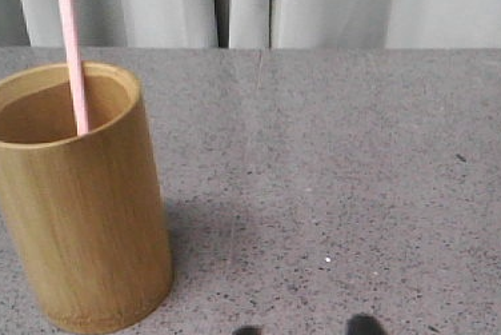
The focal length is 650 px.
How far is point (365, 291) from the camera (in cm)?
39.2
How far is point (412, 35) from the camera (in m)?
0.68
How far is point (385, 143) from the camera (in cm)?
51.8
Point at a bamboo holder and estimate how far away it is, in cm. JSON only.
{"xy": [79, 199], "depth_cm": 30.6}
